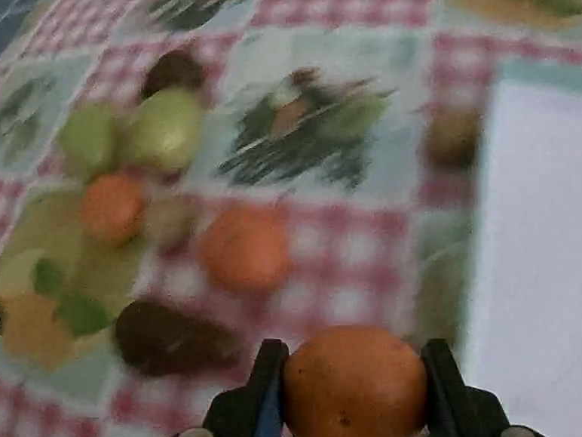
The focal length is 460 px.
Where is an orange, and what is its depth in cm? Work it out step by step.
Location: (353, 388)
Endpoints: (283, 395), (425, 395)
Apparent size = 425 - 283 = 142 px
Real size ≈ 3.3 cm
Depth = focal length × real size / apparent size = 460 × 3.3 / 142 = 10.7 cm
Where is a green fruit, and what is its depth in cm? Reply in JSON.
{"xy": [90, 132], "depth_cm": 22.8}
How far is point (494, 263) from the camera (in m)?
0.197
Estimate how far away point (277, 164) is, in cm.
23.9
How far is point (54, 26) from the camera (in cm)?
34.5
